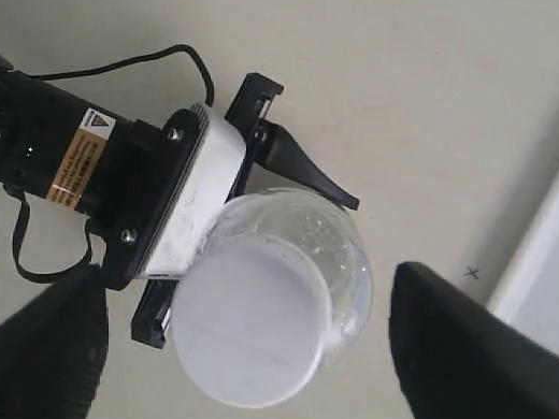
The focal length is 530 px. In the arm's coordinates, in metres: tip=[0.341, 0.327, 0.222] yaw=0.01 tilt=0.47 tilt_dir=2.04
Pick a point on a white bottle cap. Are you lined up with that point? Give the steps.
White bottle cap: at (252, 307)
Spot straight below the gripper: (260, 294)
Error right in the image ≈ -0.002 m
Error up in the image ≈ -0.004 m
Image right, in the arm's axes = (cos(yaw), sin(yaw)) = (cos(0.01), sin(0.01)) = (1.000, 0.010)
Image up, in the arm's axes = (-sin(yaw), cos(yaw)) = (-0.010, 1.000)
Move = error right · image right + error up · image up = -0.002 · (1.000, 0.010) + (-0.004) · (-0.010, 1.000) = (-0.002, -0.004) m
Goal = tip + move = (0.341, 0.327) + (-0.002, -0.004) = (0.339, 0.323) m
Length of the move = √((-0.002)² + (-0.004)²) = 0.004 m
Lined up (within 0.02 m)? 0.004 < 0.02, so yes
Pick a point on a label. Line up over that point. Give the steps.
Label: at (89, 141)
Spot straight below the gripper: (260, 294)
Error right in the image ≈ -0.109 m
Error up in the image ≈ 0.048 m
Image right, in the arm's axes = (cos(yaw), sin(yaw)) = (cos(0.01), sin(0.01)) = (1.000, 0.010)
Image up, in the arm's axes = (-sin(yaw), cos(yaw)) = (-0.010, 1.000)
Move = error right · image right + error up · image up = -0.109 · (1.000, 0.010) + 0.048 · (-0.010, 1.000) = (-0.109, 0.047) m
Goal = tip + move = (0.341, 0.327) + (-0.109, 0.047) = (0.232, 0.374) m
Length of the move = √((-0.109)² + 0.047²) = 0.119 m
Already lined up (within 0.02 m)? 0.119 ≥ 0.02, so no
